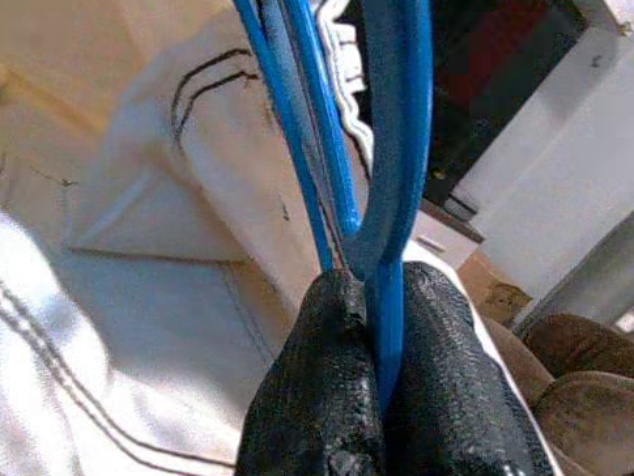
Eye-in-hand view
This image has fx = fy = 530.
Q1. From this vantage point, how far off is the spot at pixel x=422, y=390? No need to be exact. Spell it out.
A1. Six centimetres.

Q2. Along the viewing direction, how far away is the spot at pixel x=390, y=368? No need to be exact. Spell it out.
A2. Seven centimetres.

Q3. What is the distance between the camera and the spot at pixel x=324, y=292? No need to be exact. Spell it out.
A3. Eight centimetres.

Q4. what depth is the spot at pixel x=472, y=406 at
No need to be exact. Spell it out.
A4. Six centimetres.

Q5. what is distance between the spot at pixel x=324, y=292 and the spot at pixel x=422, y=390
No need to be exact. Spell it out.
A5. Two centimetres.

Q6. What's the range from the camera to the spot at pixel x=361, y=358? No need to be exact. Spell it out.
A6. Seven centimetres.

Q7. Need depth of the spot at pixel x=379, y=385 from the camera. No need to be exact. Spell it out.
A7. Seven centimetres.

